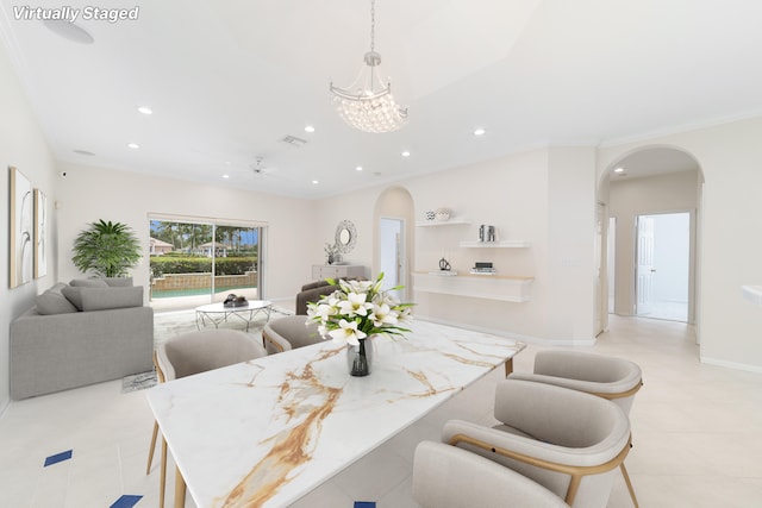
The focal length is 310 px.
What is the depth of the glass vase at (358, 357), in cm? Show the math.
Endpoints: (360, 339), (360, 377)
Actual size ≈ 17.8 cm
Size in pixels = 377 − 339 = 38 px
Depth = focal length × actual size ÷ size in pixels = 310 × 17.8 ÷ 38 = 145.2 cm
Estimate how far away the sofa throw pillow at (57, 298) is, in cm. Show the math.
Endpoints: (35, 309), (77, 309)
Actual size ≈ 36.9 cm
Size in pixels = 77 − 35 = 42 px
Depth = focal length × actual size ÷ size in pixels = 310 × 36.9 ÷ 42 = 272.4 cm
